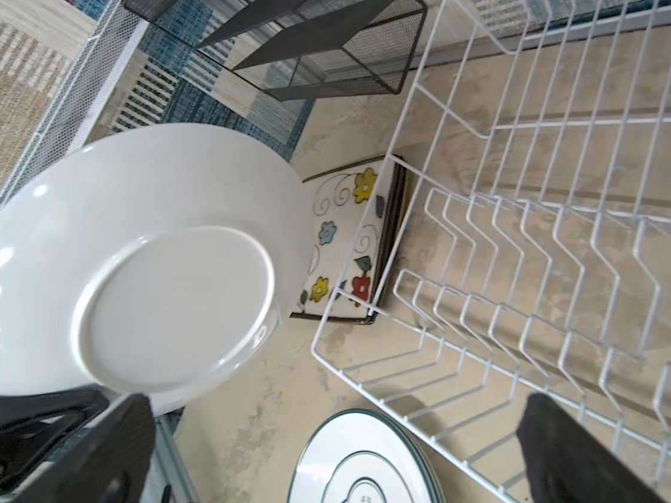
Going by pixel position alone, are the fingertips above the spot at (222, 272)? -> no
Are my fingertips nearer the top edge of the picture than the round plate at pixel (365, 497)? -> yes
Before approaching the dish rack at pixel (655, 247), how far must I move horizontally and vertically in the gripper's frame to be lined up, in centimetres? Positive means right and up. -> (25.5, -9.4)
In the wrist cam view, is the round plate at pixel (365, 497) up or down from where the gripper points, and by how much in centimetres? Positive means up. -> -35.9
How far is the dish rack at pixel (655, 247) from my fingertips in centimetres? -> 34.5
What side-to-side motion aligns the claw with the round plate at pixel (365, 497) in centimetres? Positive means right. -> 2.7
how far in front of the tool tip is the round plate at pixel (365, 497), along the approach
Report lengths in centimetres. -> 17.7
